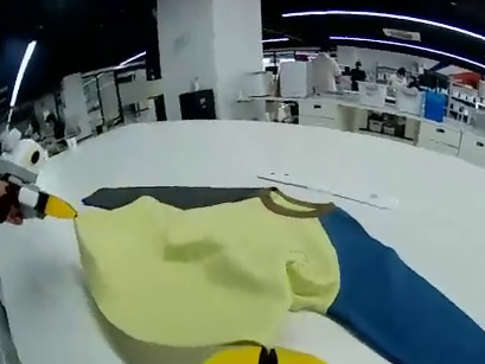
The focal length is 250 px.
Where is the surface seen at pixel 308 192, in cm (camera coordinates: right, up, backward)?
(13.1, -2.0, -48.4)

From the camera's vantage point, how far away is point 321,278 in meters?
0.260

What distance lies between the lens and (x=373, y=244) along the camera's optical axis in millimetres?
314

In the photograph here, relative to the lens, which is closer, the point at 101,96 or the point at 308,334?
the point at 308,334

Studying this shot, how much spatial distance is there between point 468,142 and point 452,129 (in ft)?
0.657

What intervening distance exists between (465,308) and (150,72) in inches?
155.15

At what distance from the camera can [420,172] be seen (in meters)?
0.570

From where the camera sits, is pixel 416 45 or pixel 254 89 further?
pixel 416 45

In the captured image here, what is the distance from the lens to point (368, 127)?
4.247m

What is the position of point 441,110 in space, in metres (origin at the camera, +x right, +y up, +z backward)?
(1.771, 0.766, -1.698)

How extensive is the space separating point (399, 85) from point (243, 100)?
5.417 feet

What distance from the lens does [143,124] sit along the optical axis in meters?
1.623

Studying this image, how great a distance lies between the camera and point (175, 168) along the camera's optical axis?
67.8 cm

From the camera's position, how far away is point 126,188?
599 millimetres

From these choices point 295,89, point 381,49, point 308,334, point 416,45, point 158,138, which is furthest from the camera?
point 381,49

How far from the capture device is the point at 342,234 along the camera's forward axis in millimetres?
341

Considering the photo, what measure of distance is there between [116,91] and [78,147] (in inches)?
191.57
